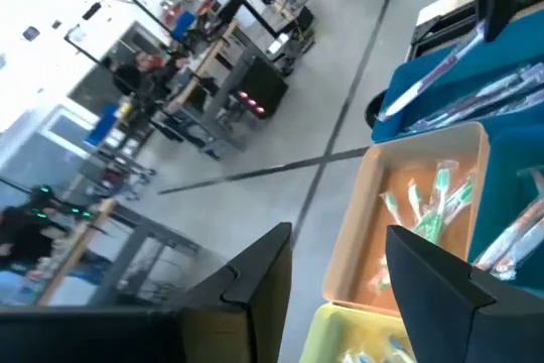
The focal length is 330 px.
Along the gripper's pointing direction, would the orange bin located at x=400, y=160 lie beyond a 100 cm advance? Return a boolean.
False
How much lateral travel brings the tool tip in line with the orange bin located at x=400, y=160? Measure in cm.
right 12.6
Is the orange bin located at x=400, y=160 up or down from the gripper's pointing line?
down
